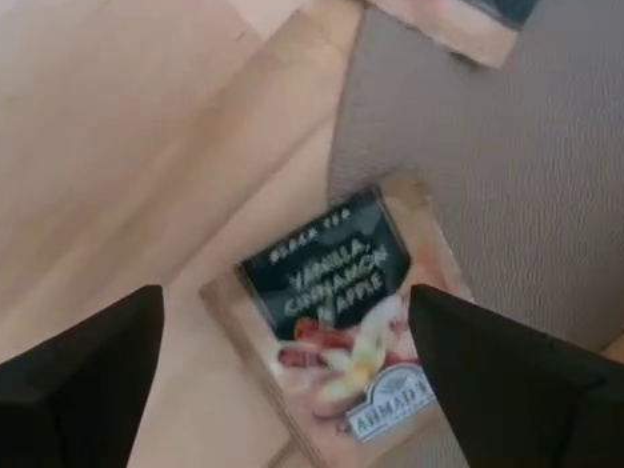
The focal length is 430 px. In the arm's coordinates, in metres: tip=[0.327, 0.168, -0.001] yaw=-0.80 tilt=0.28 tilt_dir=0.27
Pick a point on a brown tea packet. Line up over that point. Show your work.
Brown tea packet: at (307, 306)
Going straight down, the gripper lands at: (284, 300)
Offset right in the image ≈ 0.006 m
Offset up in the image ≈ -0.002 m
Image right, in the arm's axes = (cos(yaw), sin(yaw)) = (cos(-0.80), sin(-0.80)) = (0.697, -0.717)
Image up, in the arm's axes = (-sin(yaw), cos(yaw)) = (0.717, 0.697)
Move = offset right × image right + offset up × image up = 0.006 × (0.697, -0.717) + (-0.002) × (0.717, 0.697) = (0.003, -0.006) m
New position = tip + move = (0.327, 0.168) + (0.003, -0.006) = (0.330, 0.162) m
Length of the move = √(0.003² + (-0.006)²) = 0.007 m
Lined up already (within 0.02 m)? 0.007 < 0.02, so yes
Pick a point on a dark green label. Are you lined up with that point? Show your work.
Dark green label: at (331, 268)
Going straight down, the gripper lands at: (284, 300)
Offset right in the image ≈ 0.013 m
Offset up in the image ≈ 0.009 m
Image right, in the arm's axes = (cos(yaw), sin(yaw)) = (cos(-0.80), sin(-0.80)) = (0.697, -0.717)
Image up, in the arm's axes = (-sin(yaw), cos(yaw)) = (0.717, 0.697)
Move = offset right × image right + offset up × image up = 0.013 × (0.697, -0.717) + 0.009 × (0.717, 0.697) = (0.016, -0.003) m
New position = tip + move = (0.327, 0.168) + (0.016, -0.003) = (0.343, 0.165) m
Length of the move = √(0.016² + (-0.003)²) = 0.016 m
Lined up (within 0.02 m)? 0.016 < 0.02, so yes
